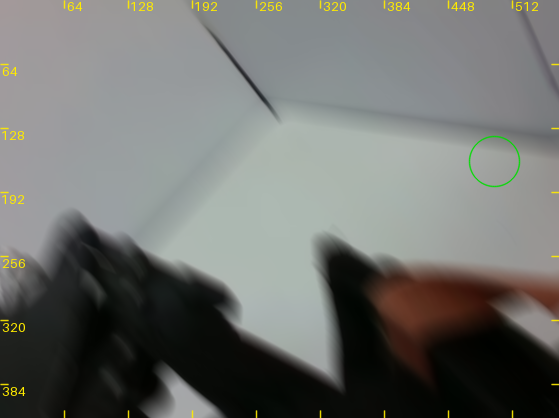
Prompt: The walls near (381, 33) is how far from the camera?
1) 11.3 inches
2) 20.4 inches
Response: 2)

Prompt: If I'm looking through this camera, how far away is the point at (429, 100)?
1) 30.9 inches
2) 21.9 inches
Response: 2)

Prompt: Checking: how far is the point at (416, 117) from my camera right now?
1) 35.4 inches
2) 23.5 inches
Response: 2)

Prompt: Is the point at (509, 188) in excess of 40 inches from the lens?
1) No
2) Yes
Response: 1)

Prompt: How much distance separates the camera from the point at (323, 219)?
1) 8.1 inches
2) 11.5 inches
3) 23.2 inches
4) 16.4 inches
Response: 3)

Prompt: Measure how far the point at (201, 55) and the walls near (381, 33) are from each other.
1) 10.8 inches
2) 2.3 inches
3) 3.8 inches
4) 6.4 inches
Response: 1)

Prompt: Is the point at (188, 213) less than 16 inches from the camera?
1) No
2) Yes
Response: 1)

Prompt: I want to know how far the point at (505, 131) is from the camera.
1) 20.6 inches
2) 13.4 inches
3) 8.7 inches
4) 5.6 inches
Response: 1)

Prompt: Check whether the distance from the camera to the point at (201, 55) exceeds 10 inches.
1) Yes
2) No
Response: 1)

